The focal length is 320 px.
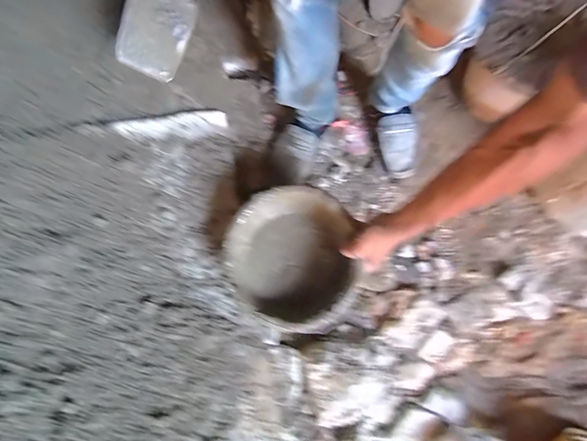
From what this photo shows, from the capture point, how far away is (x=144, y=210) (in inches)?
26.87

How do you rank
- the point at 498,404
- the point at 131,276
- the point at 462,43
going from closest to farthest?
the point at 462,43, the point at 131,276, the point at 498,404

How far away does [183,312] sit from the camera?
26.16 inches

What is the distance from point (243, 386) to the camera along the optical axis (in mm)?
636

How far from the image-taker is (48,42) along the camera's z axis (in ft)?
2.40

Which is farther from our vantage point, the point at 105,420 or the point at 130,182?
the point at 130,182

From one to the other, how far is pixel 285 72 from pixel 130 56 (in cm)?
27.2

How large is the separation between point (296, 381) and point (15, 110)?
0.83 metres

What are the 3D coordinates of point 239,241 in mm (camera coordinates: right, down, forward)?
(-104, 40, 619)

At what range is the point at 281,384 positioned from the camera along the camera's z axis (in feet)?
2.14

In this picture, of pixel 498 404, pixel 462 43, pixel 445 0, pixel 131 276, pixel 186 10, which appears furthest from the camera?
pixel 498 404

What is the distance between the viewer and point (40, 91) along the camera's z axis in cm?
70.2

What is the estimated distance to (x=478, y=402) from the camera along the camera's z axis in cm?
72.6

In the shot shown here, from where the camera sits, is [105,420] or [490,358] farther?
[490,358]

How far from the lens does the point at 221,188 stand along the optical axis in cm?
73.7

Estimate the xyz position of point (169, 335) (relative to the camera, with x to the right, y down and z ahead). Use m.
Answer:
(-0.249, 0.230, 0.642)

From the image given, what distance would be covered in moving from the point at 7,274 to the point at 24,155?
23.8cm

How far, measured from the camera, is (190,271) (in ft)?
2.27

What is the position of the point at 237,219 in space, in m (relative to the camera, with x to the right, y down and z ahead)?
(-0.107, -0.001, 0.614)

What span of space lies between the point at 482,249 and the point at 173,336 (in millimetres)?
714

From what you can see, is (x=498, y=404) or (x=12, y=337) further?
(x=498, y=404)

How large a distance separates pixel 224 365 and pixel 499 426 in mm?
601

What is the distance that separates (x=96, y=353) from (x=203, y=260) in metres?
0.25
